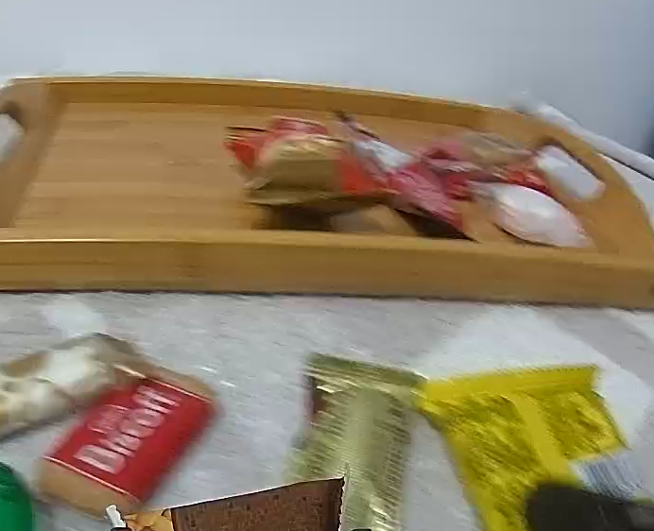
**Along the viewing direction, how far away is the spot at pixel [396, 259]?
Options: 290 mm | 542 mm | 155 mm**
290 mm

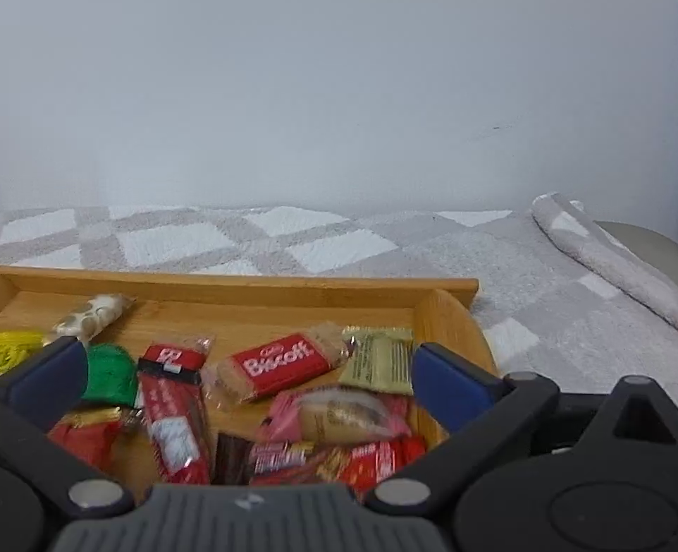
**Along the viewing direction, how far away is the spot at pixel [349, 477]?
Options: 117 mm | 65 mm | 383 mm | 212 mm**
212 mm

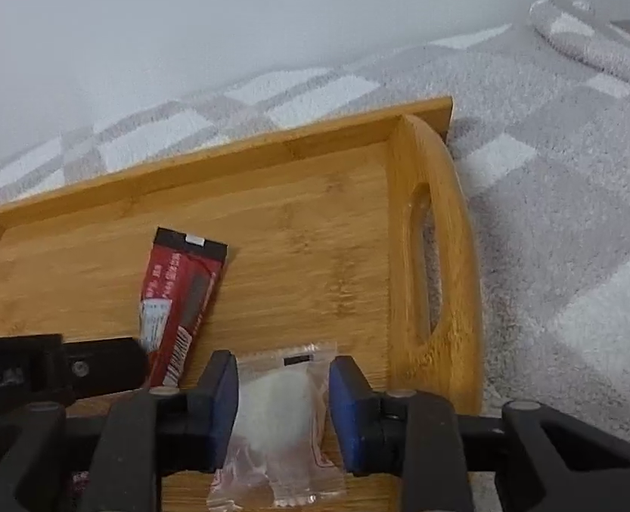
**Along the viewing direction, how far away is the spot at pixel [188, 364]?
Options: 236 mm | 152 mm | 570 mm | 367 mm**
236 mm

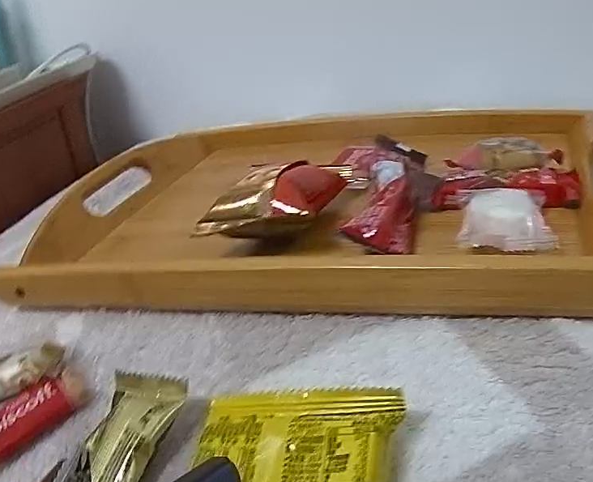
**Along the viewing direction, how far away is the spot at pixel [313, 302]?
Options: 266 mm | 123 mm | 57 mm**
266 mm

